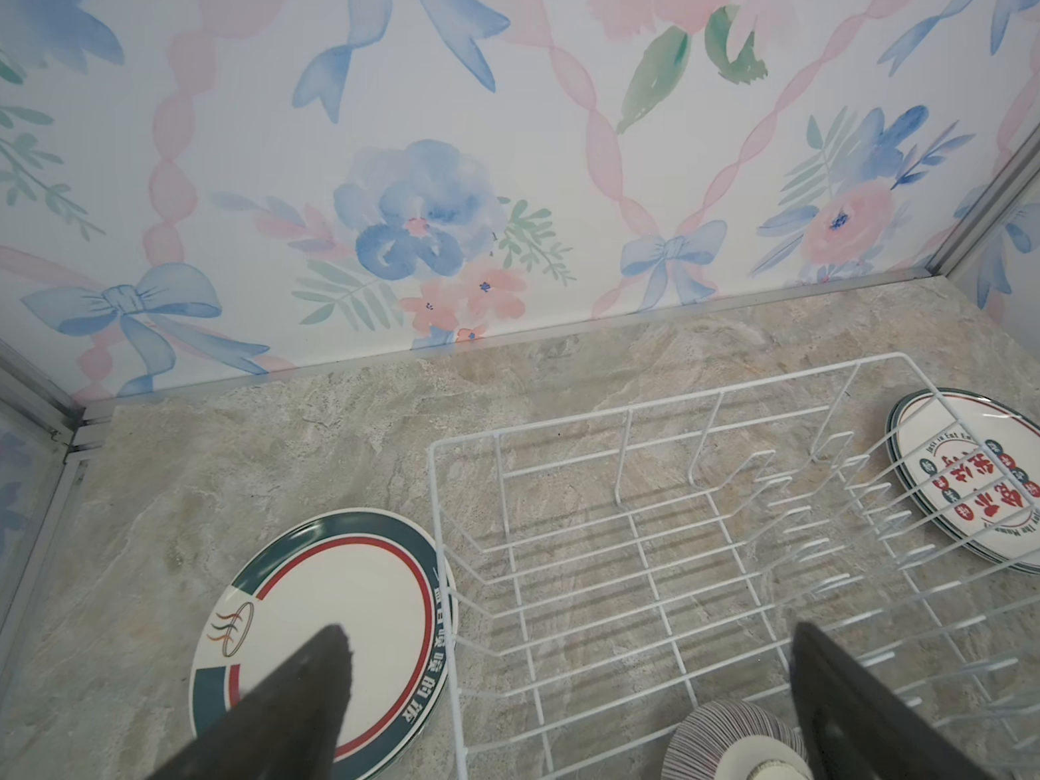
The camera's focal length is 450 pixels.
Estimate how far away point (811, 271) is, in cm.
67.3
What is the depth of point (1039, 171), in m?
0.61
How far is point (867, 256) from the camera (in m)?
0.69
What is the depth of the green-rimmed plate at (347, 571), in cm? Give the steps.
Physical size ~ 18.1 cm
Edges: (219, 598), (446, 674)
Size in pixels = sqrt((446 - 219)**2 + (674 - 598)**2) = 239 px
Distance from the camera = focal length * physical size / size in pixels = 450 * 18.1 / 239 = 34.1 cm
